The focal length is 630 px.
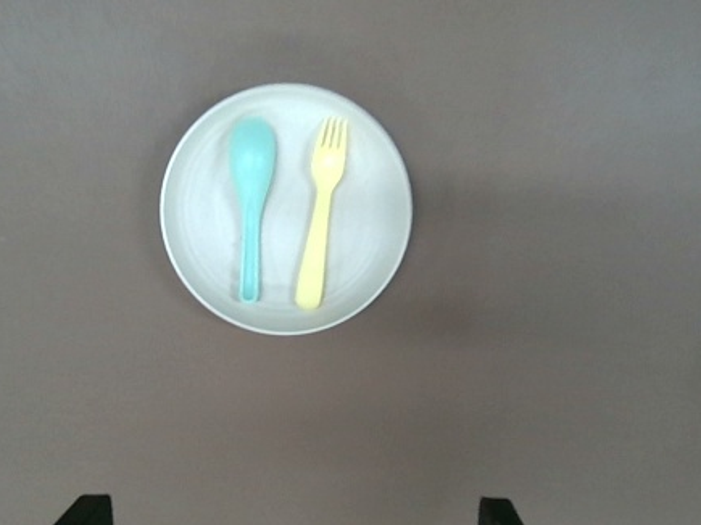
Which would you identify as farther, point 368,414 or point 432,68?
point 368,414

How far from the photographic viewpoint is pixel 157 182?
490mm

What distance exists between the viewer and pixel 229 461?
548 millimetres

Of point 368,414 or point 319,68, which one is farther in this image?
point 368,414

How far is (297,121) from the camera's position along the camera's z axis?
49.4 cm

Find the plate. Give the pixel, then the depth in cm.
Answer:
(368,216), 51.7 cm

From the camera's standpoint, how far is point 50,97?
46.5cm

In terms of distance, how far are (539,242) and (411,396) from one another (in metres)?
0.177

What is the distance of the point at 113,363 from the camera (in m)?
0.514

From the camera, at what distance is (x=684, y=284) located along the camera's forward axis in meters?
0.581

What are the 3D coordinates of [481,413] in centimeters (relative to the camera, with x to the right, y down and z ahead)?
(12.1, 14.1, 57.7)

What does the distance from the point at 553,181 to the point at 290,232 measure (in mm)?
227

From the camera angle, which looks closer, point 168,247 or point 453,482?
point 168,247

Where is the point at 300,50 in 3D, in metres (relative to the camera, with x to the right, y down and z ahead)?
(-0.039, -0.161, 0.487)

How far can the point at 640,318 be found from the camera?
22.89 inches

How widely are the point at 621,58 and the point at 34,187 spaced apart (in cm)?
48.0

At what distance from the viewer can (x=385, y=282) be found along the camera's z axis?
0.518 m

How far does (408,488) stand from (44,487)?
0.329 m
